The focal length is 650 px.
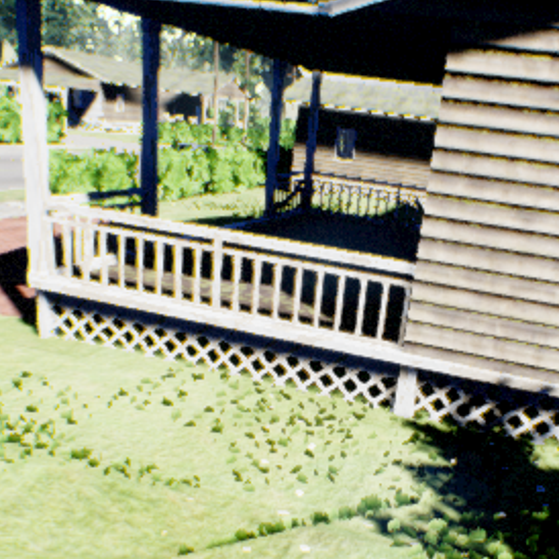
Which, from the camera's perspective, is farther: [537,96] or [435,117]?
[435,117]

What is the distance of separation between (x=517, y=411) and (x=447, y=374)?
88 cm

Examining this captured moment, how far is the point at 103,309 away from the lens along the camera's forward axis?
29.1 ft

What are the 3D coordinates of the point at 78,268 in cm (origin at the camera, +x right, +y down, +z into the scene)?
(-275, -9, 972)

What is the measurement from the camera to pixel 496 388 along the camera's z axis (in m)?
7.04

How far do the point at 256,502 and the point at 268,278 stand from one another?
5.31 meters

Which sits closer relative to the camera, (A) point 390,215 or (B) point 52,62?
(A) point 390,215

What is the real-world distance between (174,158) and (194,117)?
54466 mm

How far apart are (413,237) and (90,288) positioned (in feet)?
30.0

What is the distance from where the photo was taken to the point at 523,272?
663cm

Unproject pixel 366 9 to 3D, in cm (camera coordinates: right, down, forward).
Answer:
(85, -247, 639)

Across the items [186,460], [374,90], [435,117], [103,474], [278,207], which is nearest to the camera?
[103,474]

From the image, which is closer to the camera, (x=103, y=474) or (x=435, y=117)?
(x=103, y=474)

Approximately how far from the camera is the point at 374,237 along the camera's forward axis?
15.3m

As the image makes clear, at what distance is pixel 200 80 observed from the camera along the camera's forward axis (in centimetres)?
7478

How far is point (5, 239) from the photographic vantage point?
1716 cm

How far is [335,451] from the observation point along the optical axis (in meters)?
6.51

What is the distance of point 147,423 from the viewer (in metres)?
6.89

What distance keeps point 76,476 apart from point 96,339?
435 cm

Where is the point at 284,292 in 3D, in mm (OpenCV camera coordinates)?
(121, 237, 9726)

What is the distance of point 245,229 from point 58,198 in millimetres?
5856

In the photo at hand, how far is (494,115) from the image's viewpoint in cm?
649

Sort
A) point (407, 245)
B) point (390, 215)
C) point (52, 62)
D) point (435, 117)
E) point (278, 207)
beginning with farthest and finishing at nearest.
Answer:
point (52, 62)
point (435, 117)
point (390, 215)
point (278, 207)
point (407, 245)
